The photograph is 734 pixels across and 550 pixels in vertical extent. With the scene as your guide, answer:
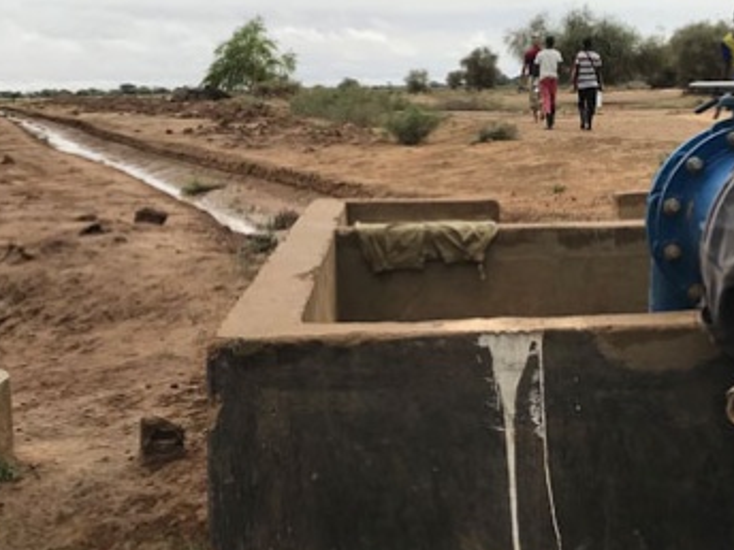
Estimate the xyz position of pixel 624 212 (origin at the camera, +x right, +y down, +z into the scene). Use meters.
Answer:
(1.40, -0.34, 6.64)

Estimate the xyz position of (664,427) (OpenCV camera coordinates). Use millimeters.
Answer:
(728, 373, 2984)

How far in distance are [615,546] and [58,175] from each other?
66.9ft

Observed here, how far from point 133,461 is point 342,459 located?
286 cm

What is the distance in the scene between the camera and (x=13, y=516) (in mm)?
4918

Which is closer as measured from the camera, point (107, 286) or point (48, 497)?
point (48, 497)

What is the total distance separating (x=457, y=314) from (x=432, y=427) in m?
2.45

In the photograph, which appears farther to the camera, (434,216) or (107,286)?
(107,286)

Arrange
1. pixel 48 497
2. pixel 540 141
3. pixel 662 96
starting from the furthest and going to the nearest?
pixel 662 96 > pixel 540 141 > pixel 48 497

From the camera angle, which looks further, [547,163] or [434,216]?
[547,163]

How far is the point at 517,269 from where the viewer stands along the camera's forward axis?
17.5ft

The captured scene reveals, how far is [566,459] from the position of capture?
9.79ft

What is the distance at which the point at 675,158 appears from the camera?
11.0 ft

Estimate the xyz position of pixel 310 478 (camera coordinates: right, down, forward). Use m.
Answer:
(-0.14, 0.49, 2.99)

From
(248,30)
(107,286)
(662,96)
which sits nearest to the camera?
(107,286)

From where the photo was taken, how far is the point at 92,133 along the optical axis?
40148 mm

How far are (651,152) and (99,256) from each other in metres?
7.74

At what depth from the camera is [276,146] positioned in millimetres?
25495

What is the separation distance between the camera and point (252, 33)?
63001mm

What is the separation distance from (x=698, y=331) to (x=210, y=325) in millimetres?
5943

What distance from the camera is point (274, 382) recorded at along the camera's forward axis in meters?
2.96

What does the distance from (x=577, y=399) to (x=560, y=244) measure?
239cm

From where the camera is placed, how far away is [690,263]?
3.38m
